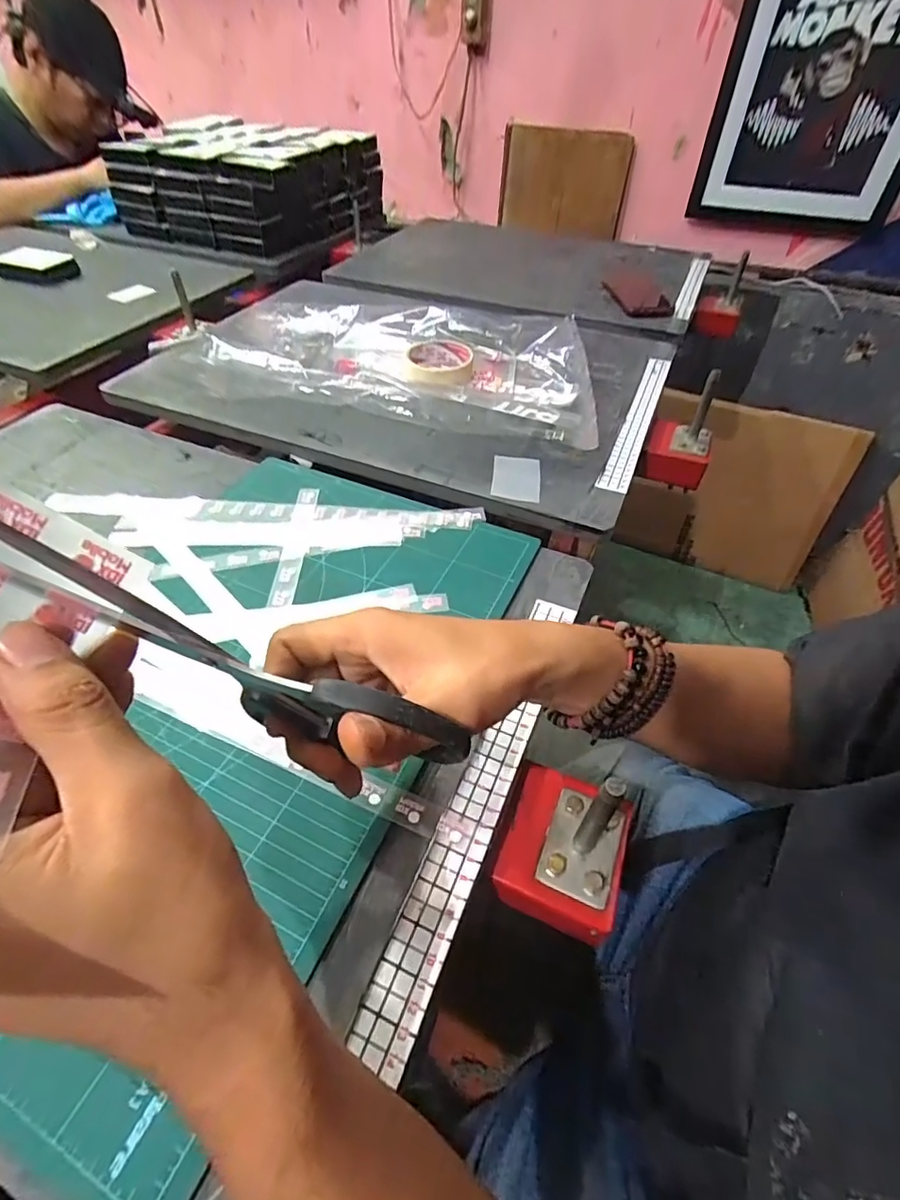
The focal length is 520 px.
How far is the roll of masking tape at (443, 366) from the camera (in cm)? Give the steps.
Edge pixels: (406, 362), (473, 362)
Real size ≈ 8.6 cm
Apparent size = 473 - 406 = 67 px
Depth = focal length · real size / apparent size = 520 · 8.6 / 67 = 66.7 cm
